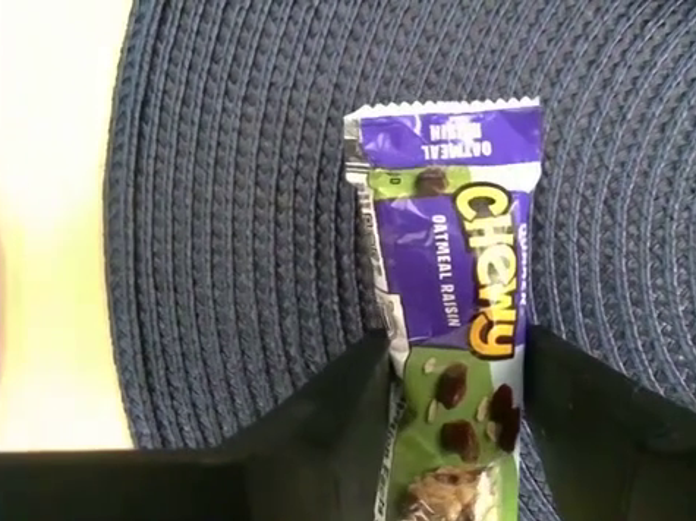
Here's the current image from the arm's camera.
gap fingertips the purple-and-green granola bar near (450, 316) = 0.9 in
